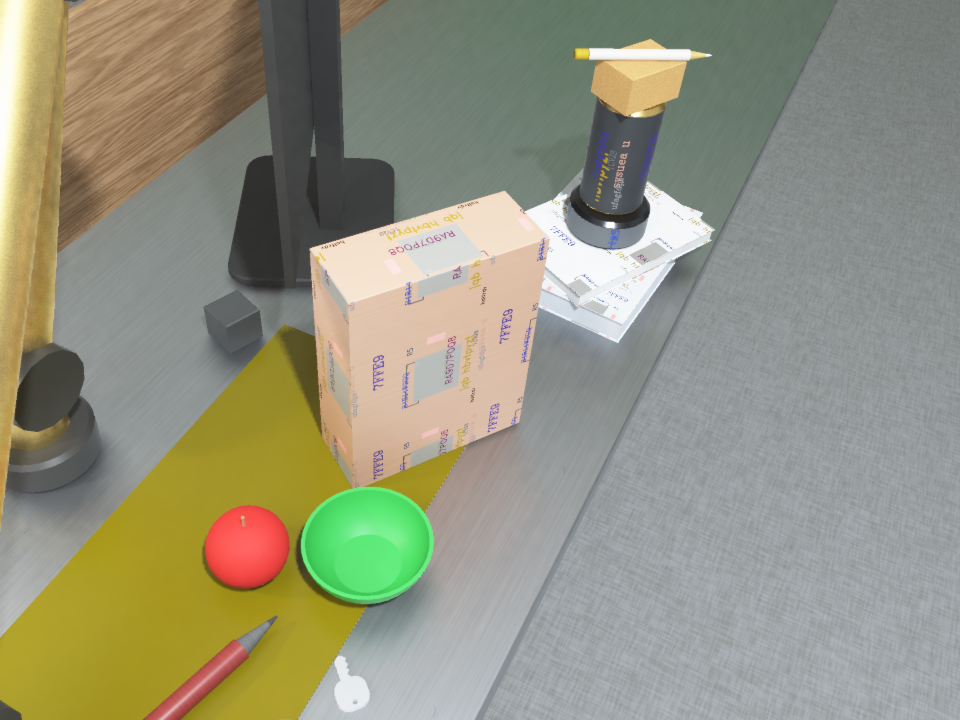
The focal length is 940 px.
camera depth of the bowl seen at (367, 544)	75.8 cm.
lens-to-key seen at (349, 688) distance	67.6 cm.
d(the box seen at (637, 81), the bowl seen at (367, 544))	46.9 cm.
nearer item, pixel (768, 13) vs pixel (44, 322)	Pixel (44, 322).
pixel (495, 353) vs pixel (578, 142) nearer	Pixel (495, 353).
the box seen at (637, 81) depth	84.6 cm.
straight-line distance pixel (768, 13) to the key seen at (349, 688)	125.6 cm.
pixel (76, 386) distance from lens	74.6 cm.
